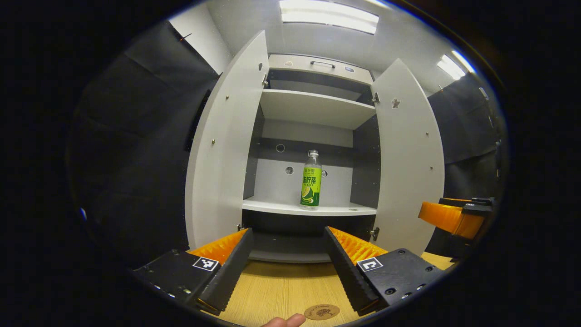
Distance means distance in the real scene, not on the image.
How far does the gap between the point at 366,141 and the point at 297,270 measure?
688 mm

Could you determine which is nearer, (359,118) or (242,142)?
(242,142)

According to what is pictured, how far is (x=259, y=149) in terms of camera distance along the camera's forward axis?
675mm

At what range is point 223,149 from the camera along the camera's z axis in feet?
0.76

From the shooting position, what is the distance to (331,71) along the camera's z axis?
0.49 metres

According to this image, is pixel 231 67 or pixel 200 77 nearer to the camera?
pixel 231 67

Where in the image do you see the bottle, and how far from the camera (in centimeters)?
(311,181), 43.3 centimeters

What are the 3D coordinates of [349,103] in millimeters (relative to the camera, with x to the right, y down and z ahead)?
(211, -269, 477)

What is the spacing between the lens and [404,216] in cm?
29.2

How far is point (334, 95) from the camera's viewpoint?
25.02 inches

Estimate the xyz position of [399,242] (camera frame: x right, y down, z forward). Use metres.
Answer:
(0.297, 0.243, 0.272)

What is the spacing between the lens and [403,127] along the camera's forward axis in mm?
334

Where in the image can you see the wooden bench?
(281, 290)

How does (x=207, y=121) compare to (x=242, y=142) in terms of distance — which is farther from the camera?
(x=242, y=142)

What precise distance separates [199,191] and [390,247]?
1.636 ft

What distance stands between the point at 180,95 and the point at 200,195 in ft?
2.98

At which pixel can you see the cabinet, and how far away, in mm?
(313,68), 484 mm

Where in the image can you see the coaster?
(321, 311)

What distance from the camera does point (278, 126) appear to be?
2.263ft

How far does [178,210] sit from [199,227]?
0.84 metres

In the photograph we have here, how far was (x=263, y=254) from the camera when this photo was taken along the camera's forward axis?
0.39m
